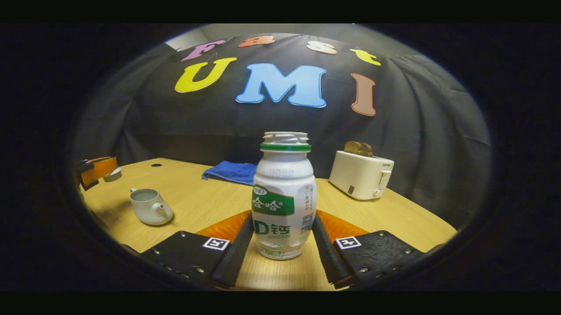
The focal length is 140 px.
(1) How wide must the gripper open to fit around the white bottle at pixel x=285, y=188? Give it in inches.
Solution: 2.1
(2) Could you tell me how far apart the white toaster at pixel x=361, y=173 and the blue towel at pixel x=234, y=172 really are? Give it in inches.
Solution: 16.3
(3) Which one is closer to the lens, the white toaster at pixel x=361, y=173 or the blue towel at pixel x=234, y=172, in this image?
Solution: white toaster
